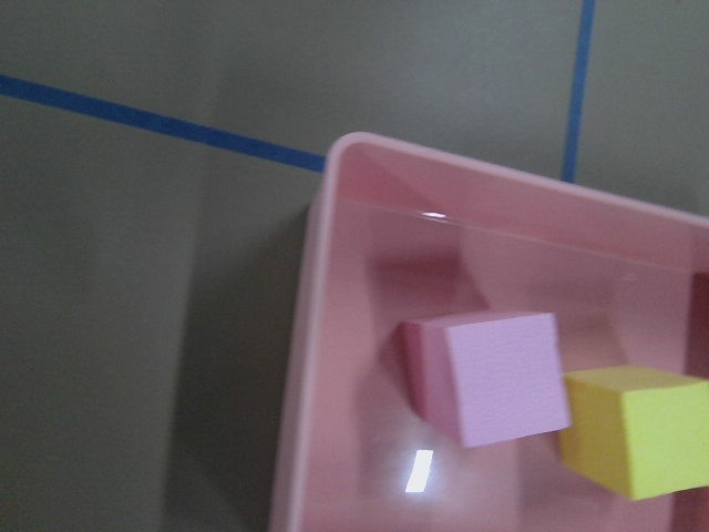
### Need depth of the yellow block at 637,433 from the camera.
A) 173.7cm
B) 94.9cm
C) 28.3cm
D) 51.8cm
C

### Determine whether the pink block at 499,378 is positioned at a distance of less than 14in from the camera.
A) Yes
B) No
A

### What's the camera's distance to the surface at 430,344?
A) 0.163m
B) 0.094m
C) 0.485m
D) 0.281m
D

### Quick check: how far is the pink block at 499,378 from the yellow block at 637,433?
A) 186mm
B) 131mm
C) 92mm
C

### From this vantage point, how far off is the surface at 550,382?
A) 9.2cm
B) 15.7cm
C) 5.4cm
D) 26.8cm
D

